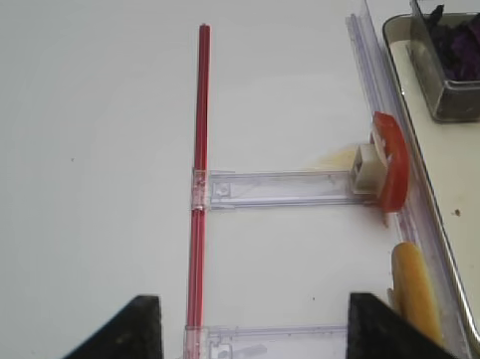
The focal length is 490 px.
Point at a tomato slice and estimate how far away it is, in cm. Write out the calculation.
Pixel: (393, 194)
Endpoints: (389, 116), (396, 211)
Size in pixels = sqrt((396 - 389)**2 + (211 - 116)**2) = 95 px
Real size ~ 7.5 cm
Distance from the camera = focal length * real size / size in pixels = 490 * 7.5 / 95 = 38.7 cm
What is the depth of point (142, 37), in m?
0.529
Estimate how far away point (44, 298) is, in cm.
35.9
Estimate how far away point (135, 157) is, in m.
0.434
